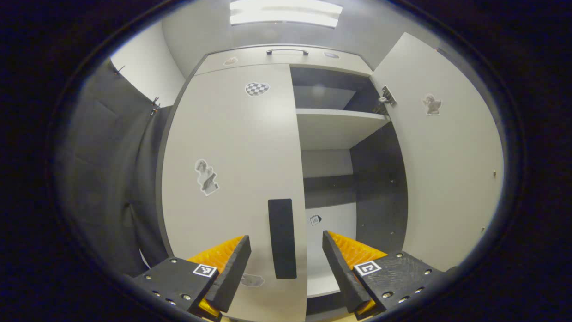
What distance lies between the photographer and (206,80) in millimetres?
279

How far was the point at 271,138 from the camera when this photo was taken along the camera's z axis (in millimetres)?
231

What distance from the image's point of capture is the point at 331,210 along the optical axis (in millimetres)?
479

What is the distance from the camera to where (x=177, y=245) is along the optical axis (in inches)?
6.83

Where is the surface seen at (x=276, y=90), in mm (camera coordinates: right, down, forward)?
(-18, -160, 264)

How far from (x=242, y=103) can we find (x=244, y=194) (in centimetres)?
18.8

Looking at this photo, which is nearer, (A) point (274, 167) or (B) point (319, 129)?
(A) point (274, 167)

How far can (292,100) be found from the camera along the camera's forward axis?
0.26m

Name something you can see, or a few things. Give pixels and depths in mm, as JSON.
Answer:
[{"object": "metal handle", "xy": [287, 51], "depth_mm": 322}, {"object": "black vertical handle", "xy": [282, 238], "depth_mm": 158}]

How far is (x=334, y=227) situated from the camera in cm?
46.4

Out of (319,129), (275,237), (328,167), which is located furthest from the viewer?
(328,167)

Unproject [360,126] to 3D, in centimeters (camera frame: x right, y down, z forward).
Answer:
(19.7, -10.3, 34.8)

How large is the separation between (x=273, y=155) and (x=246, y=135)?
2.42 inches

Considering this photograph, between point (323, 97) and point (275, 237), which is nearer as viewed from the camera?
point (275, 237)

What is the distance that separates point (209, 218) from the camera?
7.60 inches

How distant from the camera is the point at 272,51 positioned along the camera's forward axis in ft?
1.05

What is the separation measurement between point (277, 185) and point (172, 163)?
201 mm

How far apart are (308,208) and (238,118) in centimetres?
39.5
